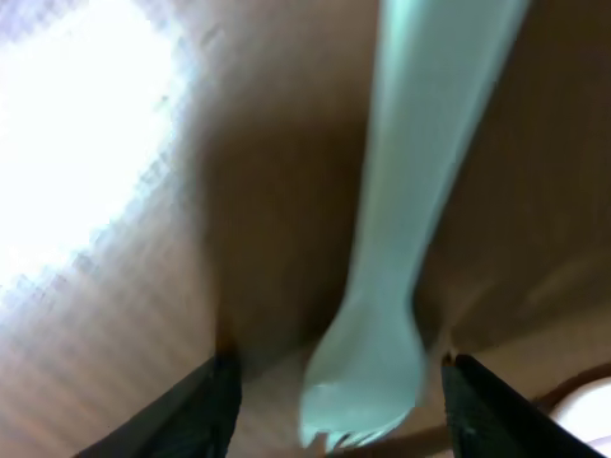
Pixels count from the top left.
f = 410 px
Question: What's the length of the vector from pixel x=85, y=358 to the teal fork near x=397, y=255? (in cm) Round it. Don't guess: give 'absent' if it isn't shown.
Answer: 7

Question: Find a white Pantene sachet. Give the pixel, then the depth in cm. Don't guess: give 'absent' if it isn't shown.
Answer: absent

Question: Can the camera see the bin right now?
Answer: no

